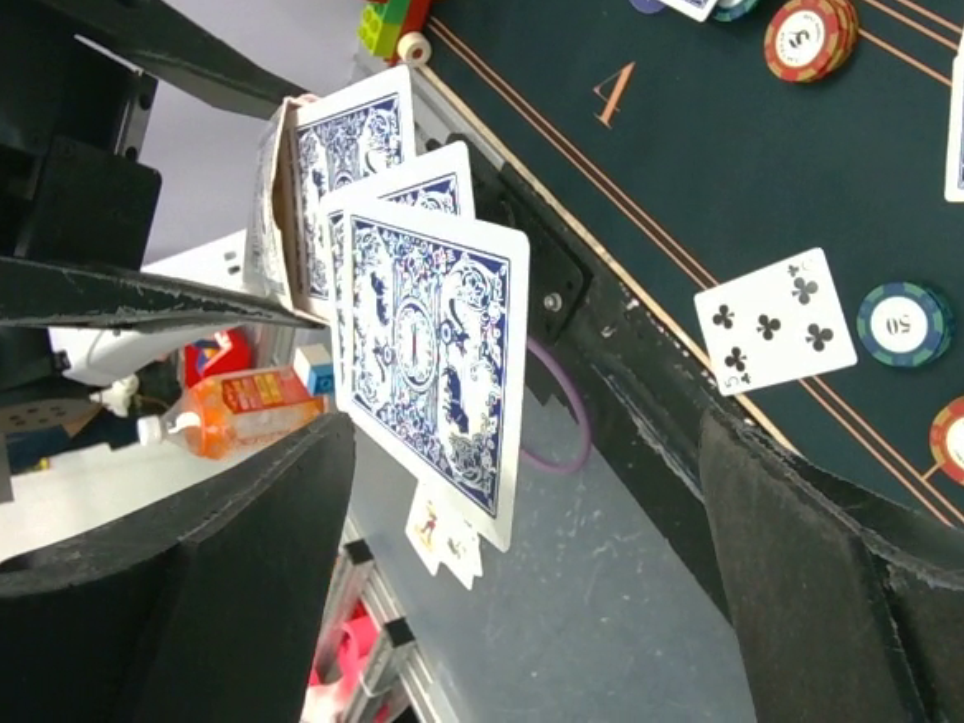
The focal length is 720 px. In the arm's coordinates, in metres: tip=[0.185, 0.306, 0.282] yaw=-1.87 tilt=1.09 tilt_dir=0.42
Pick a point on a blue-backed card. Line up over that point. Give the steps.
Blue-backed card: at (434, 264)
Going straight down, the gripper lands at: (518, 463)
Offset right in the picture ≈ -0.018 m
Offset up in the picture ≈ 0.041 m
Picture right, in the arm's axes = (cos(yaw), sin(yaw)) = (cos(-1.87), sin(-1.87)) = (-0.295, -0.956)
Picture up, in the arm's axes = (-sin(yaw), cos(yaw)) = (0.956, -0.295)
Move = offset right × picture right + offset up × picture up = -0.018 × (-0.295, -0.956) + 0.041 × (0.956, -0.295) = (0.045, 0.005) m
New position = tip + move = (0.185, 0.306) + (0.045, 0.005) = (0.230, 0.311) m
Length of the move = √(0.045² + 0.005²) = 0.045 m
Lined up before moving (within 0.02 m)? 0.045 ≥ 0.02, so no
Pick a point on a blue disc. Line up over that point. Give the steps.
Blue disc: at (647, 5)
Going straight down, the gripper lands at: (518, 463)
Offset right in the picture ≈ -0.191 m (measured in the arm's xy plane; from this camera angle, the point appears right of the landing spot)
Offset up in the picture ≈ 0.204 m
Picture right, in the arm's axes = (cos(yaw), sin(yaw)) = (cos(-1.87), sin(-1.87)) = (-0.295, -0.956)
Picture up, in the arm's axes = (-sin(yaw), cos(yaw)) = (0.956, -0.295)
Move = offset right × picture right + offset up × picture up = -0.191 × (-0.295, -0.956) + 0.204 × (0.956, -0.295) = (0.251, 0.122) m
New position = tip + move = (0.185, 0.306) + (0.251, 0.122) = (0.436, 0.428) m
Length of the move = √(0.251² + 0.122²) = 0.279 m
Lined up before moving (within 0.02 m)? 0.279 ≥ 0.02, so no
